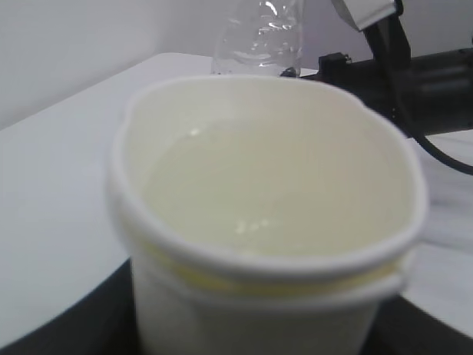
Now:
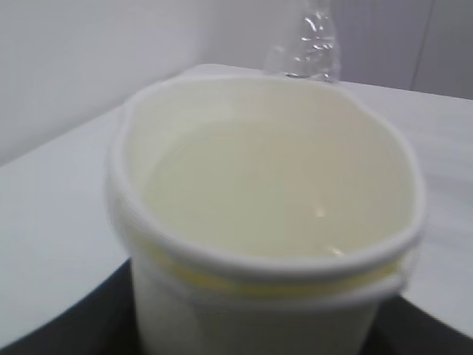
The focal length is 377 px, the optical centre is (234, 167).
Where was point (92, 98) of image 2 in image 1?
[26, 93]
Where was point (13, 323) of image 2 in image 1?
out of view
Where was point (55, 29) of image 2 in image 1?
out of view
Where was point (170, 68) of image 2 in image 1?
[121, 58]
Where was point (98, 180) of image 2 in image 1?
[22, 186]
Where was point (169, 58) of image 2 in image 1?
[119, 47]
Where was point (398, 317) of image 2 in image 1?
on the gripper
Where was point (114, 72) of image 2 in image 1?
[51, 63]
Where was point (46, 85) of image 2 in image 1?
out of view
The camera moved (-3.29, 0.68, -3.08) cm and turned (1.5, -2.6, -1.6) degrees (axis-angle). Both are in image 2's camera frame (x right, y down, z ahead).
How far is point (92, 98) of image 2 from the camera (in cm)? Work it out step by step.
Match in image 1: (26, 93)
Lens distortion: small
Without the rotation = (26, 93) rotated by (-1.5, 2.6, 1.6) degrees = (51, 99)
Parallax in x = 51 - 92 = -41 px
Pixels from centre = 51 - 234 = -183 px
Depth = (focal length × move right - pixels from centre × move ahead) / parallax = (377 × (-3.29) - (-183) × (-3.08)) / (-41) = (-1240.33 - 563.64) / (-41) = -1803.97 / (-41) = 44.0 cm
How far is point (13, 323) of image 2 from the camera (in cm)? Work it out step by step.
Match in image 1: out of view, so can't triangulate
Depth by eye ≈ 21.1 cm
